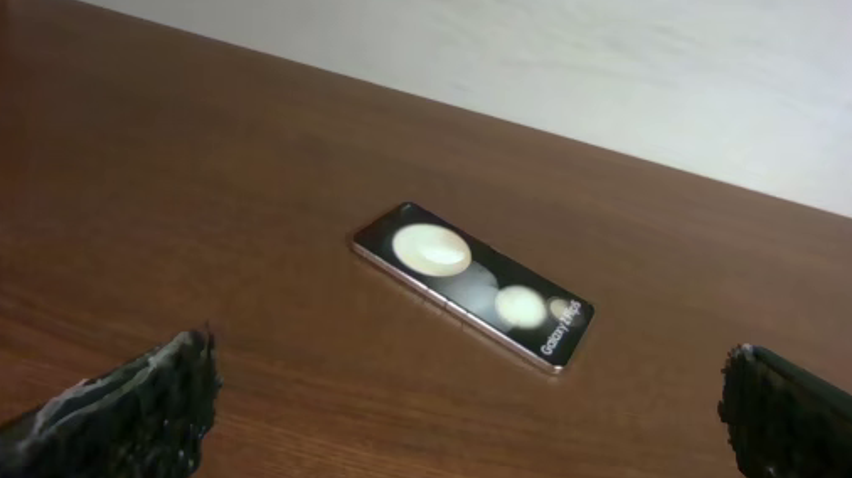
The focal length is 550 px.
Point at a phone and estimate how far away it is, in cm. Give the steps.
Pixel: (504, 300)
Edge pixels: (374, 222), (578, 343)
Apparent size = sqrt((578 - 374)**2 + (343 - 222)**2) = 237 px
Actual size ~ 16.4 cm
Depth = focal length * actual size / apparent size = 550 * 16.4 / 237 = 38.1 cm
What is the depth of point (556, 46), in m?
0.580
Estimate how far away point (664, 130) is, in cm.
61.5
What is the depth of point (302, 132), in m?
0.493
